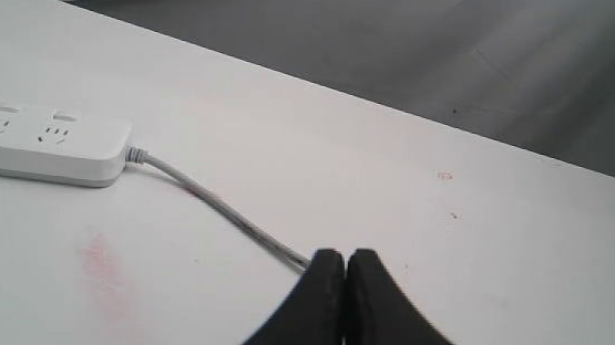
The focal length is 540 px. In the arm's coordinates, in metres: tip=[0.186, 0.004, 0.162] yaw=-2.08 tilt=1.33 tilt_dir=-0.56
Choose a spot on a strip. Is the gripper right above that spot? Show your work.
Strip: pixel (54, 146)
Going straight down, the gripper lands: below the picture
Error right in the picture ≈ -0.176 m
Error up in the picture ≈ 0.265 m
Picture right, in the arm's axes = (cos(yaw), sin(yaw)) = (cos(-2.08), sin(-2.08)) = (-0.487, -0.873)
Picture up, in the arm's axes = (-sin(yaw), cos(yaw)) = (0.873, -0.487)
Move = error right * picture right + error up * picture up = -0.176 * (-0.487, -0.873) + 0.265 * (0.873, -0.487) = (0.317, 0.025) m
New position = tip + move = (0.186, 0.004) + (0.317, 0.025) = (0.503, 0.029) m
Length of the move = sqrt(0.317^2 + 0.025^2) = 0.318 m
Lined up (within 0.02 m)? 0.318 >= 0.02, so no
